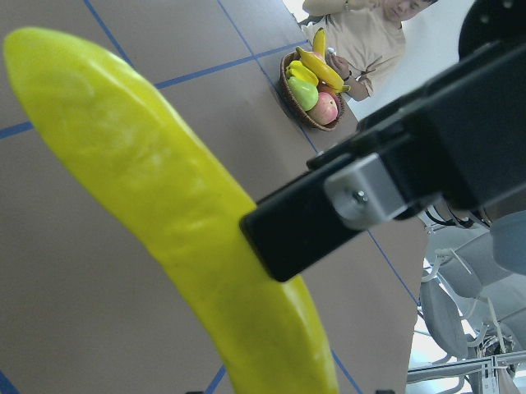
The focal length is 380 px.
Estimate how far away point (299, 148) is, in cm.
91.8
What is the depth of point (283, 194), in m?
0.115
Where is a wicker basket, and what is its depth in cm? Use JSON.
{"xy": [292, 104], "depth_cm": 92.8}
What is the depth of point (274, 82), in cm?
96.4
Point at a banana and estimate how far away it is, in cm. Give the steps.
Pixel: (325, 74)
Edges: (297, 47), (341, 88)
Size in pixels = √((341 - 297)² + (88 - 47)²) = 60 px
Real size ≈ 15.8 cm
Depth = focal length × real size / size in pixels = 380 × 15.8 / 60 = 100.1 cm
